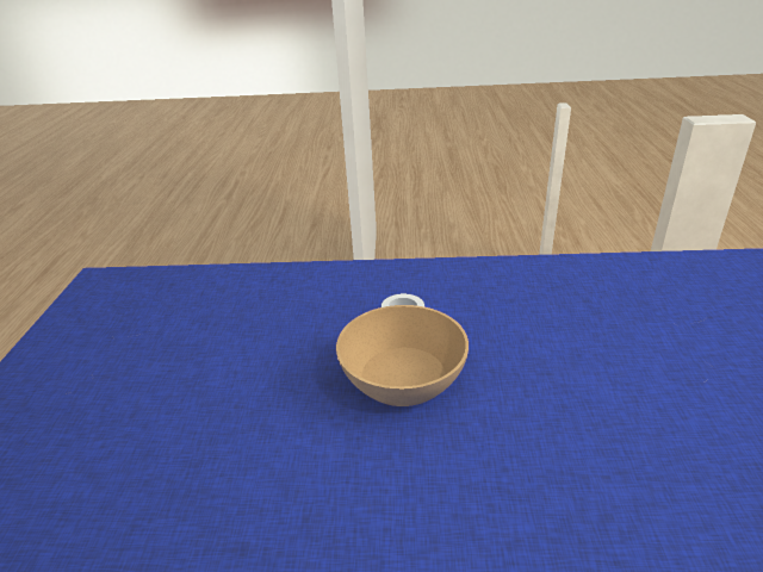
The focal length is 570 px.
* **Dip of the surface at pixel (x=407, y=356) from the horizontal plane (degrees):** 0
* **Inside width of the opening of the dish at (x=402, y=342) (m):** 0.118
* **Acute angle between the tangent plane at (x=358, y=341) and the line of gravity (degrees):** 27
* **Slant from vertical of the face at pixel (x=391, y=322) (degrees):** 23
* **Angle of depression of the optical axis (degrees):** 33
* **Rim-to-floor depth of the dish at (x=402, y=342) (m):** 0.039
